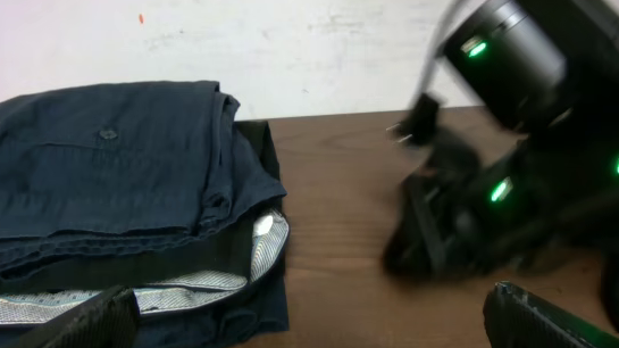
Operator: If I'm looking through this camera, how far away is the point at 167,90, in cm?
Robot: 37.7 centimetres
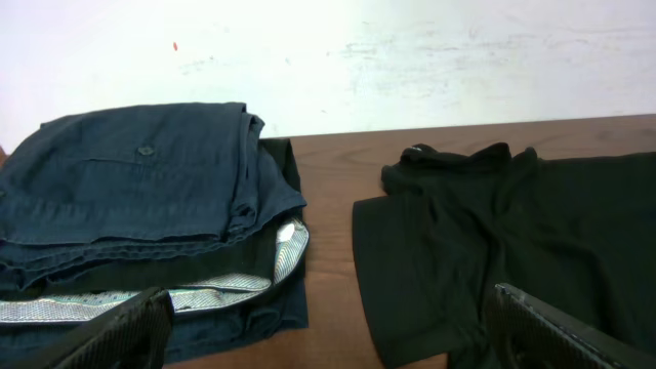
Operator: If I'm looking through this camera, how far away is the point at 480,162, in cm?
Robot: 46.2 centimetres
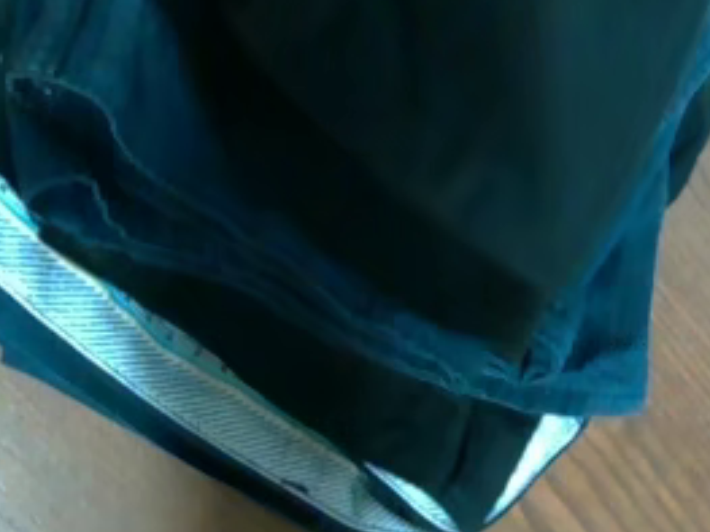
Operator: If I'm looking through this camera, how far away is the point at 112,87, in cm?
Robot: 22.0 centimetres
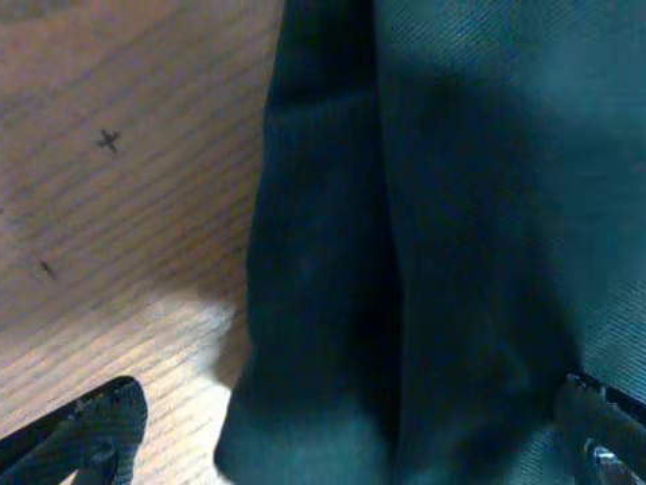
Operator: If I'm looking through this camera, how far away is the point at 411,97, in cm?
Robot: 9.4 centimetres
